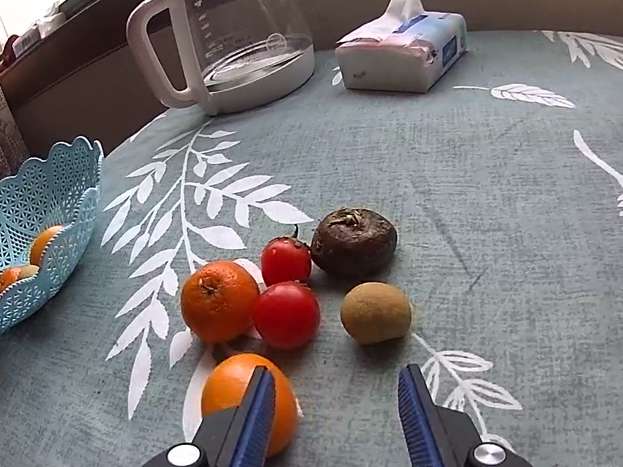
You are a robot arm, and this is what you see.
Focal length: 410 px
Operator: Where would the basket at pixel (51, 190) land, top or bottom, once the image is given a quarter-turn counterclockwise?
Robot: bottom
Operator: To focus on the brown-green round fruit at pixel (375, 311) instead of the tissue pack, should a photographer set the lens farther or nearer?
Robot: nearer
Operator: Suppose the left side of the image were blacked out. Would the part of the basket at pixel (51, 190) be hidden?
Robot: yes
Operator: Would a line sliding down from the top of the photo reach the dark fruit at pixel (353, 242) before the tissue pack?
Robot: no
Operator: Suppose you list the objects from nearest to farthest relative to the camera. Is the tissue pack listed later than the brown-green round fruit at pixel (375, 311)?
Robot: yes
